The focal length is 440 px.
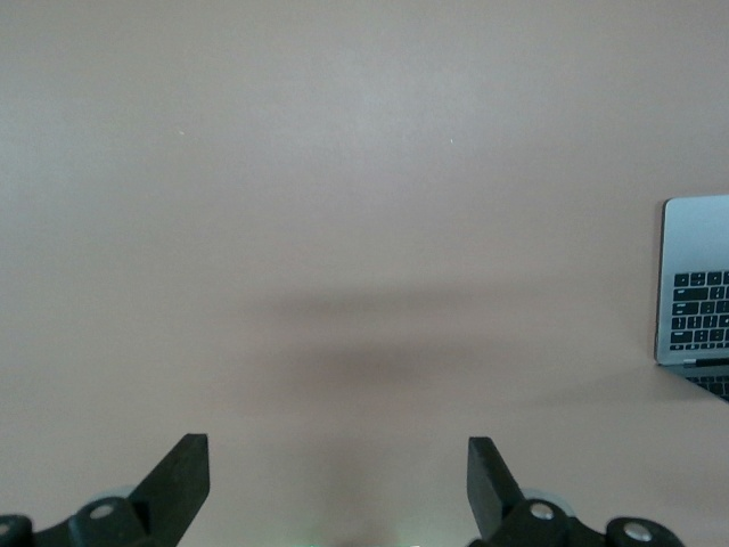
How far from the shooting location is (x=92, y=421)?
2.050ft

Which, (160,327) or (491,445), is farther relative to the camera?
(160,327)

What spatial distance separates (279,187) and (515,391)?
0.403m

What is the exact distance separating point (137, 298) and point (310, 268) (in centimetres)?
23.8

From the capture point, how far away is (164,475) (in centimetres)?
12.1

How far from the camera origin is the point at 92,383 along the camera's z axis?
61.3 centimetres

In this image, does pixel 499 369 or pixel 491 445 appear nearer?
pixel 491 445

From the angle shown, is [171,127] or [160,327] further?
[160,327]

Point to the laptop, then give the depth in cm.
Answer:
[697, 296], 54.1 cm

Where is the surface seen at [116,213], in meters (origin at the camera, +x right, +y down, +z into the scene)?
(-0.323, -0.083, 0.563)

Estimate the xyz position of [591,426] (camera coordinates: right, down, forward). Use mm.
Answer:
(299, 198, 586)

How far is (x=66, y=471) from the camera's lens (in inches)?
25.35

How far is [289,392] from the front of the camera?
0.600 meters

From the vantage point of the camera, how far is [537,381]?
57.8 cm

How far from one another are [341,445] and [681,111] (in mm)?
592

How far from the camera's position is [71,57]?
0.527 metres

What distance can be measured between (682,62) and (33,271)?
0.841m

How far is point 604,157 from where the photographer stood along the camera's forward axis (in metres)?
0.519
